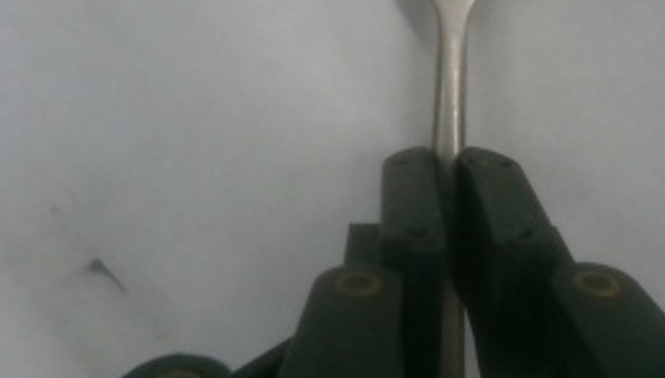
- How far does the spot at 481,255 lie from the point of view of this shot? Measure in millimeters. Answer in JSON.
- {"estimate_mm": 73}
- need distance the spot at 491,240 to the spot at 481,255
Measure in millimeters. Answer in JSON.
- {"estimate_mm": 5}
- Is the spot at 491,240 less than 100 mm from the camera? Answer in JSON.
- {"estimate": true}
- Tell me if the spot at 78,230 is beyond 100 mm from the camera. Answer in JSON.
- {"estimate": true}
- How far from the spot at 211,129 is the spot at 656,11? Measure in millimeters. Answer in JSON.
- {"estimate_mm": 97}
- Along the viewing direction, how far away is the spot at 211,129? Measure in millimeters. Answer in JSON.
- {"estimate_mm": 121}
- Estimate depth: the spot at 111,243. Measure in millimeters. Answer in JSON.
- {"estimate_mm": 127}
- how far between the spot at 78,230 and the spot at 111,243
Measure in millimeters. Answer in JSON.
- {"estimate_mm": 8}
